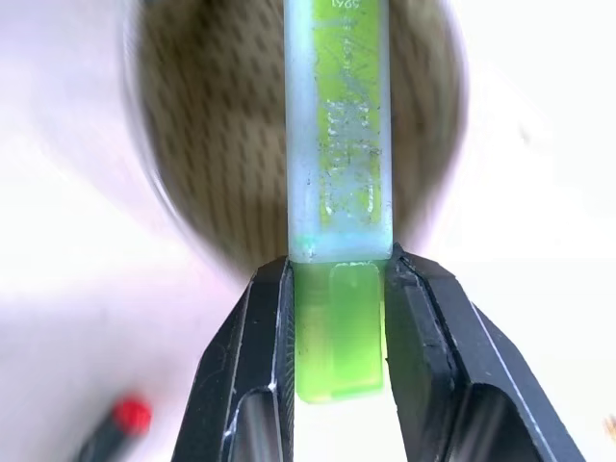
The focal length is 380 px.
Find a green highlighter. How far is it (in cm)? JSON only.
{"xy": [337, 38], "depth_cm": 8.7}
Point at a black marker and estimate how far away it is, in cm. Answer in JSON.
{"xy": [125, 423], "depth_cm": 16.9}
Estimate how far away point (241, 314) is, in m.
0.070
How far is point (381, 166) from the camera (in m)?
0.089
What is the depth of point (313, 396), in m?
0.094
